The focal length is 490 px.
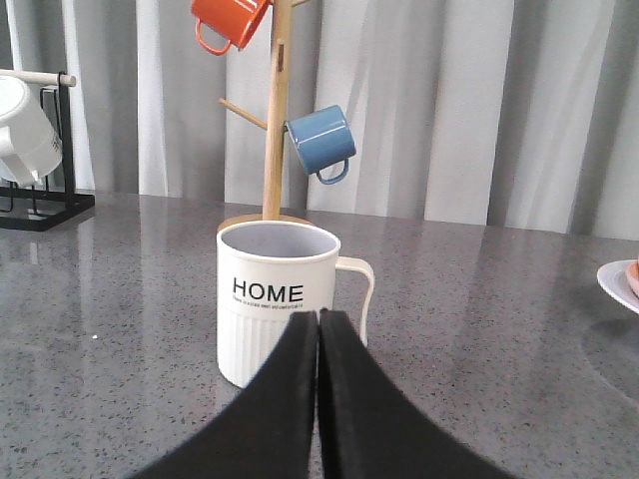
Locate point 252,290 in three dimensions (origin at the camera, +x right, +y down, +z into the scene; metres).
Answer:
(-0.043, 0.037, 0.298)

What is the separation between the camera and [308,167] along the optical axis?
575mm

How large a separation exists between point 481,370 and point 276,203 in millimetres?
329

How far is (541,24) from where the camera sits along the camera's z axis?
2.187ft

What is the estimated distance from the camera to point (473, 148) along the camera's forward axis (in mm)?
714

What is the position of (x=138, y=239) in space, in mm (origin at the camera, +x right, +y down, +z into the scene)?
(-219, 13, 583)

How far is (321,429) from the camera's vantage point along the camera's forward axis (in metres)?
0.103

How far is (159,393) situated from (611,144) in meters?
0.708

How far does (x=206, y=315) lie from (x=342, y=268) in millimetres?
158

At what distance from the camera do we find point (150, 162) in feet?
2.538

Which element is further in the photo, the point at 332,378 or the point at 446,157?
the point at 446,157

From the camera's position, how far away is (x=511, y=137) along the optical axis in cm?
72.3

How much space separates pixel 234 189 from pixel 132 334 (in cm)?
43.5

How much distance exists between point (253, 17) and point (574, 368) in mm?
460

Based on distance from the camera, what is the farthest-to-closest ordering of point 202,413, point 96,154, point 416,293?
point 96,154 > point 416,293 > point 202,413

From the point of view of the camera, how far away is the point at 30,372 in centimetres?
33.0

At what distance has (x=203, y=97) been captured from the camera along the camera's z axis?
30.59 inches

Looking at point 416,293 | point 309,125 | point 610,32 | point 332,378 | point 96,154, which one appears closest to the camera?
point 332,378

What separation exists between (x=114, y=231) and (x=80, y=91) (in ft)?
0.907

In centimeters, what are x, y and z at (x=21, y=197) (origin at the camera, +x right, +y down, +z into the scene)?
(-42.5, -4.5, 69.4)

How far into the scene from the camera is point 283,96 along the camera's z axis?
572mm

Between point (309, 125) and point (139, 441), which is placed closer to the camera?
point (139, 441)

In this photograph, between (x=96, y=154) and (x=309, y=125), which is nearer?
(x=309, y=125)
